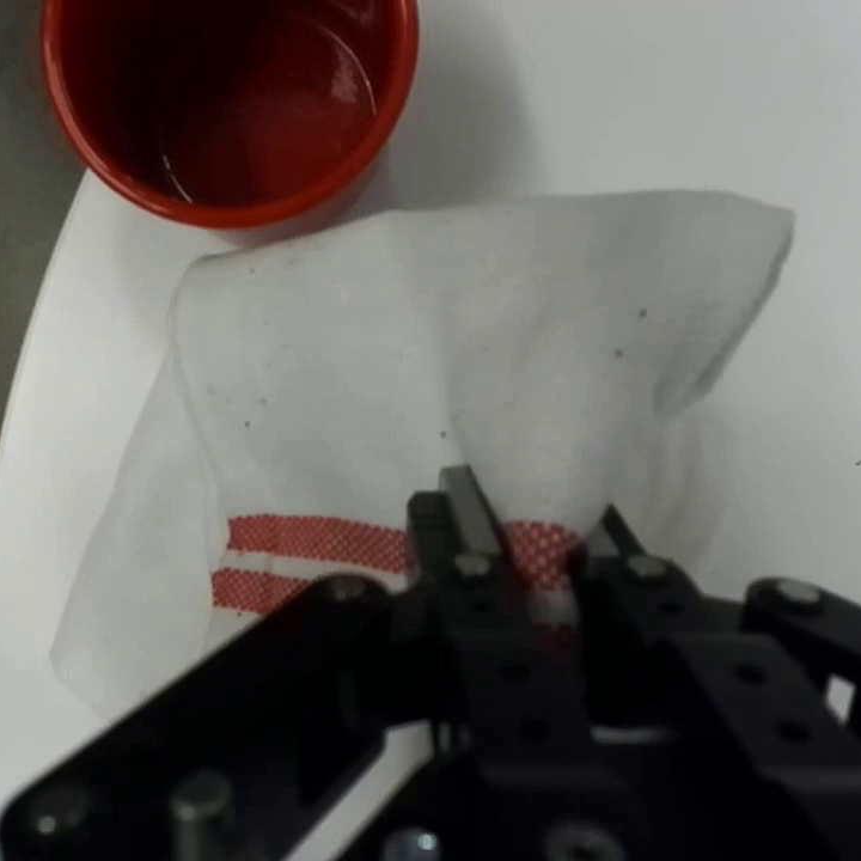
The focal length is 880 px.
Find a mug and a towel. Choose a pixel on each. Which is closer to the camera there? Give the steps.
Mug: at (244, 108), depth: about 29.1 cm
Towel: at (341, 372), depth: about 18.1 cm
Compare the depths: 18.1 < 29.1
Closer: towel
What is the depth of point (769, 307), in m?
0.286
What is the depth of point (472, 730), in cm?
9.1
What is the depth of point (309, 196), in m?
0.215
